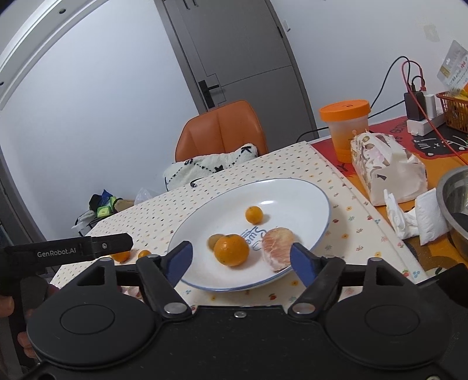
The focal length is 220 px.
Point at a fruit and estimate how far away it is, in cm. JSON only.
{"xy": [254, 214], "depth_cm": 29.8}
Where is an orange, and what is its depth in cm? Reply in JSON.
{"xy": [231, 248], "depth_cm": 22.8}
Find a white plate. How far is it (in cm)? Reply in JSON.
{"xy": [296, 205], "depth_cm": 28.6}
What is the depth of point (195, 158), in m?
0.959
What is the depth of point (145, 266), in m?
0.082
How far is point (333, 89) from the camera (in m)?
1.144
